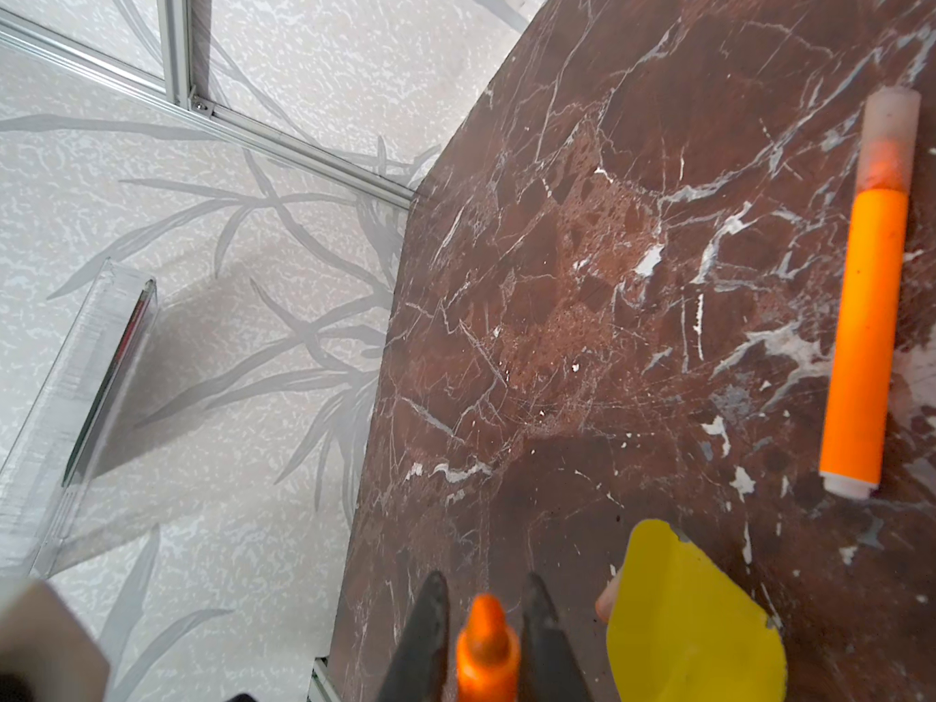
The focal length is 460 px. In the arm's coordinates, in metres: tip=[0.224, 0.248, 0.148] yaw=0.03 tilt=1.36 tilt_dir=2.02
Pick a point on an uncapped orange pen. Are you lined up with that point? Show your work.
Uncapped orange pen: pixel (486, 669)
Spot straight below the gripper: (851, 625)
Gap right in the image ~ 0.012 m (as if seen from straight overhead; perspective puts the point's pixel left of the landing spot)
Gap up in the image ~ -0.012 m
Image right, in the arm's axes = (cos(yaw), sin(yaw)) = (cos(0.03), sin(0.03)) = (1.000, 0.030)
Image up, in the arm's axes = (-sin(yaw), cos(yaw)) = (-0.030, 1.000)
Move = gap right * image right + gap up * image up = 0.012 * (1.000, 0.030) + (-0.012) * (-0.030, 1.000) = (0.012, -0.012) m
Goal = tip + move = (0.224, 0.248) + (0.012, -0.012) = (0.236, 0.236) m
Distance to move = sqrt(0.012**2 + (-0.012)**2) = 0.017 m
Lined up (within 0.02 m)? 0.017 < 0.02, so yes
